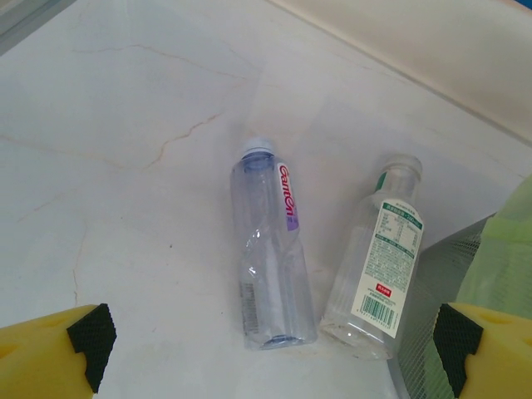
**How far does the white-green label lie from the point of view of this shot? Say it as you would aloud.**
ten inches

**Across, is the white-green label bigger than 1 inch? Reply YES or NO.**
YES

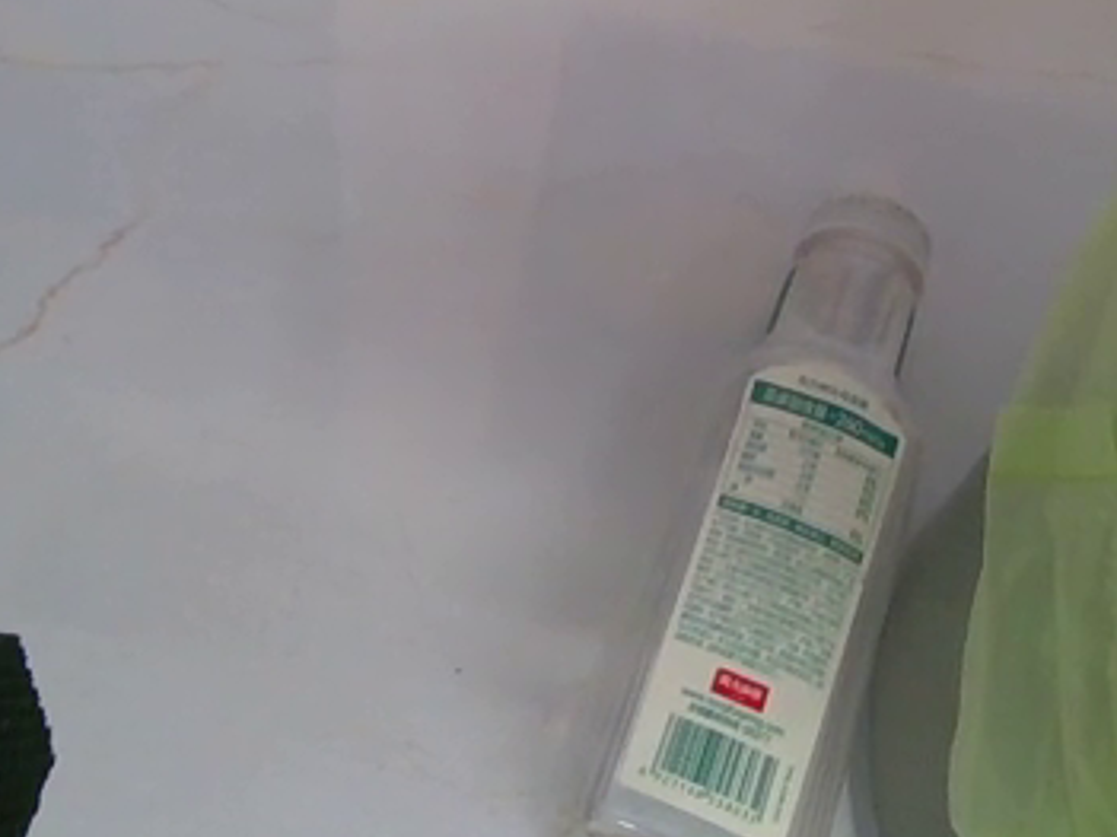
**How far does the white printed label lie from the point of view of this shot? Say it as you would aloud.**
eleven inches

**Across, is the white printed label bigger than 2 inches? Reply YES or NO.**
NO

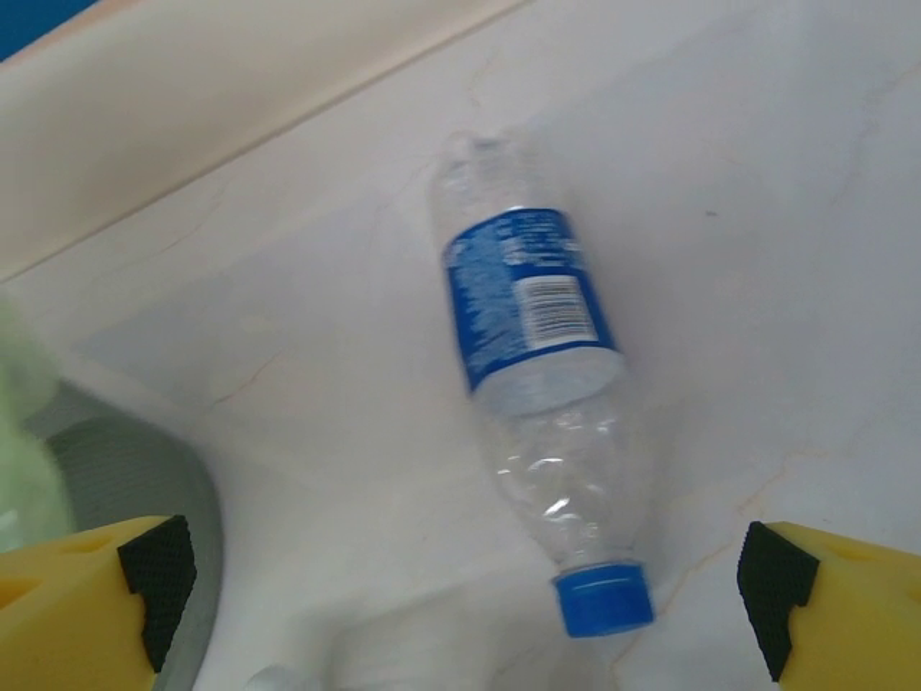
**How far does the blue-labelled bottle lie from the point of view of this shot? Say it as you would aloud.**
eight inches

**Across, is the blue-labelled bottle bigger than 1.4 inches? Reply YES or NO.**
YES

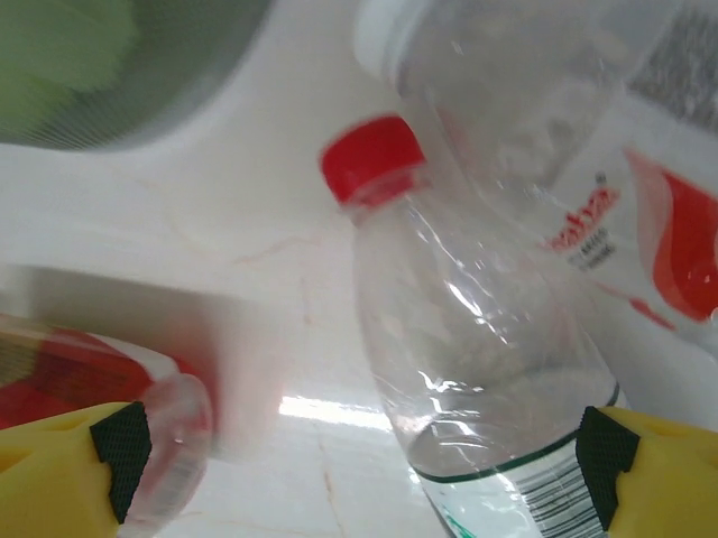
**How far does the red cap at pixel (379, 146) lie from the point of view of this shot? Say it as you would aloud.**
five inches

